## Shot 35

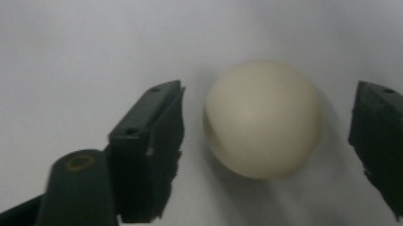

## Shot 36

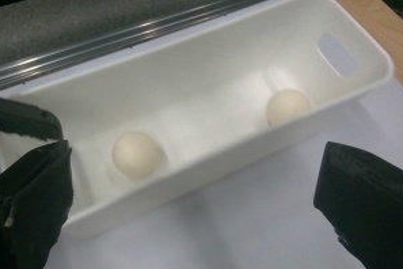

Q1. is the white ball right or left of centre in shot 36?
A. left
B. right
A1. A

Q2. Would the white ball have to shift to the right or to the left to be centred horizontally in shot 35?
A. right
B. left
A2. B

